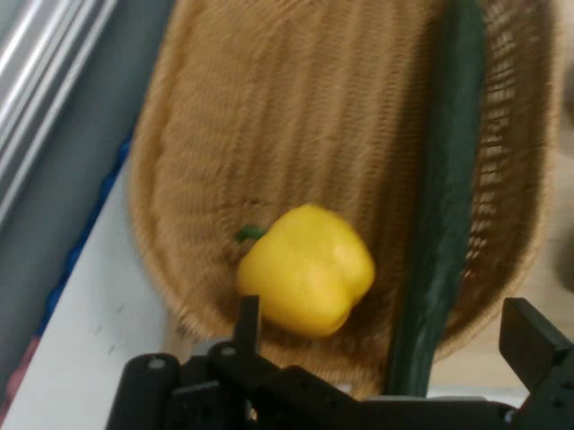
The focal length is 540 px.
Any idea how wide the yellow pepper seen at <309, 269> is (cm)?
6.9 centimetres
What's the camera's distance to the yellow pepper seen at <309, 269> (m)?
0.320 metres
